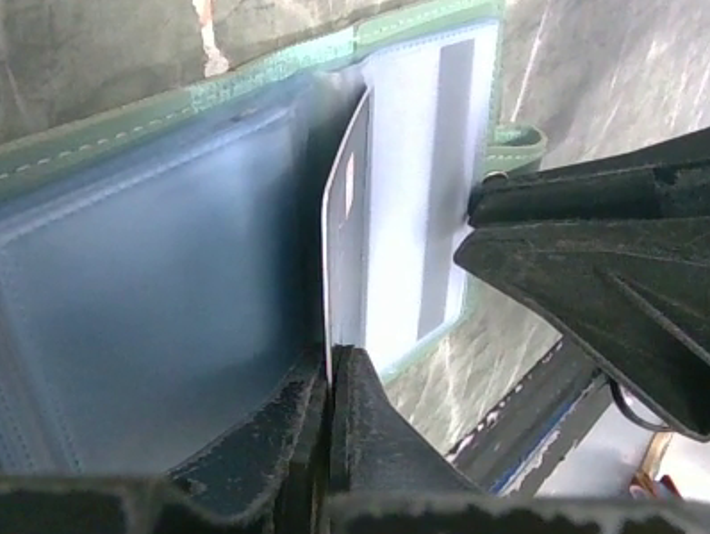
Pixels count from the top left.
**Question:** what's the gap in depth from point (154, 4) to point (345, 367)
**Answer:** My estimate is 2.7 cm.

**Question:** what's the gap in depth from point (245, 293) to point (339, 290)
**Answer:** My estimate is 2.2 cm.

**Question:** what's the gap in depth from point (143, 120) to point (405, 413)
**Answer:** My estimate is 12.3 cm.

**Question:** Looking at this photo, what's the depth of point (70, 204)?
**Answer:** Point (70, 204) sits about 9.5 cm away.

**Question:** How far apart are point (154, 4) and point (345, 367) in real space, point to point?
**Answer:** I'd say 7.1 cm.

